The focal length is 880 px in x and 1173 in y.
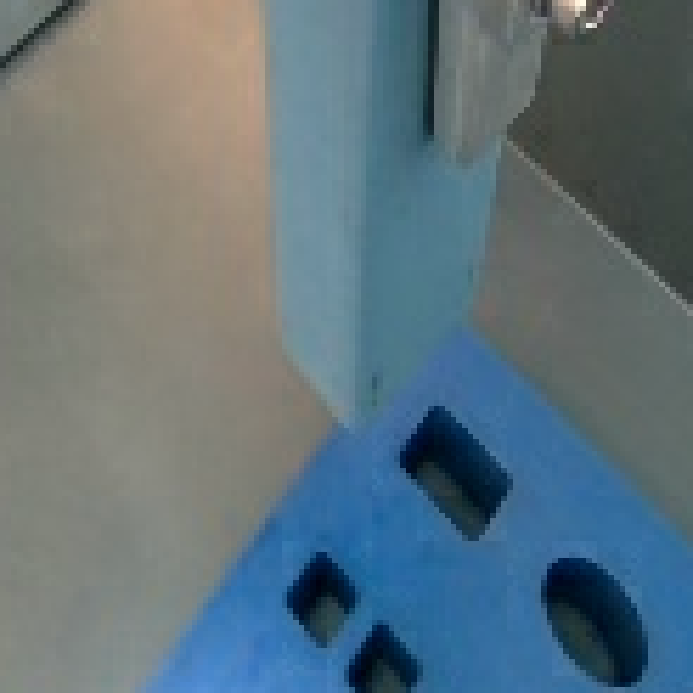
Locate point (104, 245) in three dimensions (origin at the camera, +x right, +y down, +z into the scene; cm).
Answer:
(-13.1, -4.2, 47.7)

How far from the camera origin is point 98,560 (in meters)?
0.420

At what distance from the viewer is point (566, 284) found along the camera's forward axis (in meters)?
0.466

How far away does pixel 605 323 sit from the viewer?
458 millimetres

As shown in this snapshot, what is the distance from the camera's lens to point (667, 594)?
0.361 meters

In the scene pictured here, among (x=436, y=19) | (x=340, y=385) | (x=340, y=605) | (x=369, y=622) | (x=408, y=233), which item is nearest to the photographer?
(x=436, y=19)

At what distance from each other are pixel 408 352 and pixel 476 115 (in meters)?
0.061

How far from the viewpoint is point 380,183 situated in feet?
0.463

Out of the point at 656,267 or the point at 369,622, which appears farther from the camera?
the point at 656,267

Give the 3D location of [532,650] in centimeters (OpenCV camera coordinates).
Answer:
(7.3, 8.9, 35.5)

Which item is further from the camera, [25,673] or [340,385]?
[25,673]

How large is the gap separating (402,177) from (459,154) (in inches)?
0.46

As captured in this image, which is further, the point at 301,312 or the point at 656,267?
the point at 656,267

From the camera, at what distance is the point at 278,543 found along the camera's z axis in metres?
0.371

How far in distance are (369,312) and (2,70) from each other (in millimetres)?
431

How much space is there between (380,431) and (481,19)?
0.905 feet

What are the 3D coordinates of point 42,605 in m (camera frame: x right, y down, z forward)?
(-0.139, 0.088, 0.413)

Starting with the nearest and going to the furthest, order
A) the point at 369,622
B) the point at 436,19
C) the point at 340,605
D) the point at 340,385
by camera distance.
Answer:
1. the point at 436,19
2. the point at 340,385
3. the point at 369,622
4. the point at 340,605

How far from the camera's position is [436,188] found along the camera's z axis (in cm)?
15.5

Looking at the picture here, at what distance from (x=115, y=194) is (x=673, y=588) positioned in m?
0.320

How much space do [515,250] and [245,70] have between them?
179mm

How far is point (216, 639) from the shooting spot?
0.358 metres

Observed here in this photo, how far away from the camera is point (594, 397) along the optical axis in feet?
1.460
